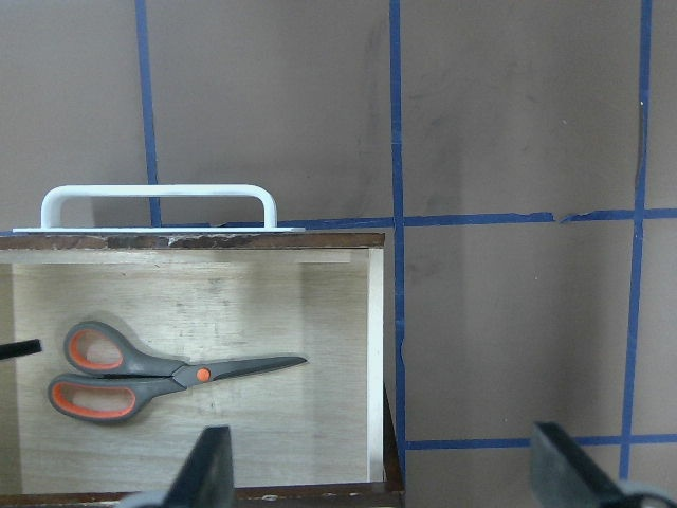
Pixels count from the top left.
Operator: sideways move needed to align with the scissors seen at (130, 380)?
(A) left: 0.18 m (B) right: 0.18 m
Robot: (A)
Operator: How much lateral travel brings the tool tip in line with the handle seen at (88, 336)?
(A) right: 0.21 m (B) left: 0.21 m
Robot: (B)
Operator: How much further along its pointing direction must the tool tip go to reach the level of the handle seen at (88, 336)?
(A) 0.47 m (B) 0.22 m (C) 0.32 m (D) 0.15 m
Robot: (B)
Operator: What is the projected distance from the fingertips to the scissors seen at (130, 380) along the approach direction?
(A) 0.11 m (B) 0.06 m (C) 0.03 m (D) 0.22 m
Robot: (D)
